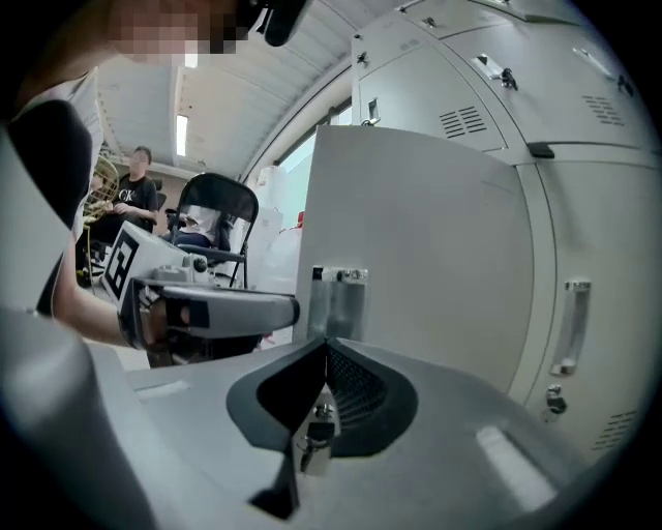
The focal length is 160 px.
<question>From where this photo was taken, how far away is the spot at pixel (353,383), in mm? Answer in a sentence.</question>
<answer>The spot at pixel (353,383) appears at a camera distance of 74 millimetres.</answer>
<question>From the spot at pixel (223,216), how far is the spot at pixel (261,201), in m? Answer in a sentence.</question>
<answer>The vector from the spot at pixel (223,216) to the spot at pixel (261,201) has a length of 0.344 metres.</answer>
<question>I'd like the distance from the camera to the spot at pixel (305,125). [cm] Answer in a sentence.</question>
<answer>Measured from the camera, the spot at pixel (305,125) is 181.6 centimetres away.</answer>
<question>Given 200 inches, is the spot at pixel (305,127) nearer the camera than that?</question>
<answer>yes</answer>
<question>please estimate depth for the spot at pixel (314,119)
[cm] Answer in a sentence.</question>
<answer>Relative to the camera, the spot at pixel (314,119) sits at a depth of 170.1 centimetres.</answer>
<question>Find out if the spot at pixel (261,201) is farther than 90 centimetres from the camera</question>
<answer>yes</answer>
